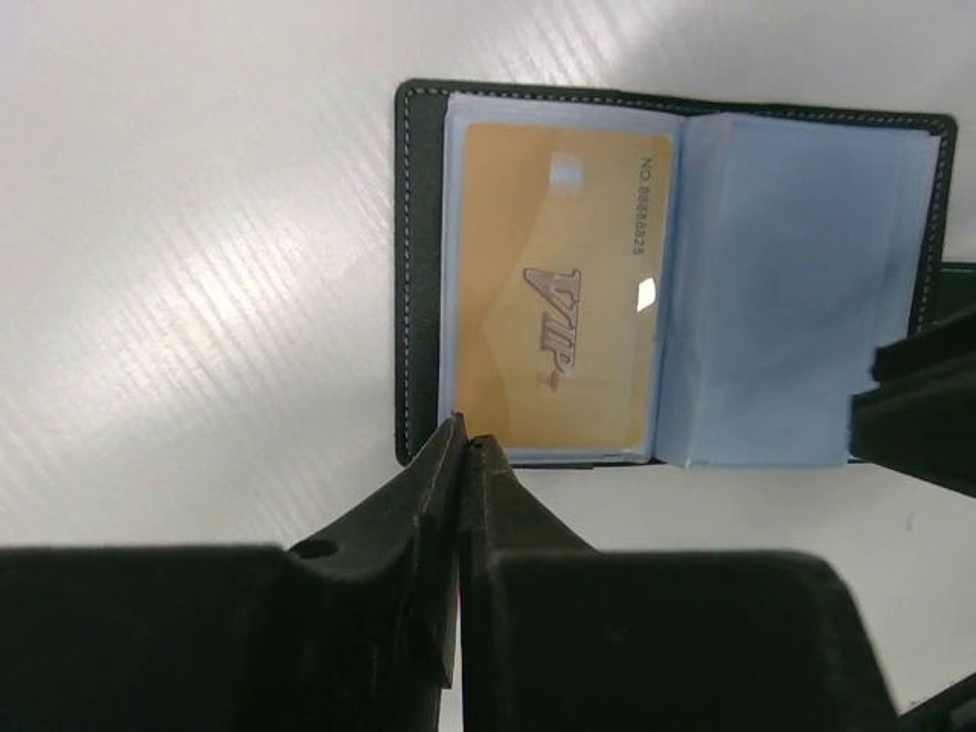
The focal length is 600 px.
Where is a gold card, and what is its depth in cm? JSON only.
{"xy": [565, 217], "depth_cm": 15.6}
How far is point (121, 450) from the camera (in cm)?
16.5
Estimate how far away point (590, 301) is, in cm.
16.1
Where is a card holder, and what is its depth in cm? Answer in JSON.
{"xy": [421, 99], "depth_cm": 15.4}
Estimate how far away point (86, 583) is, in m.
0.032
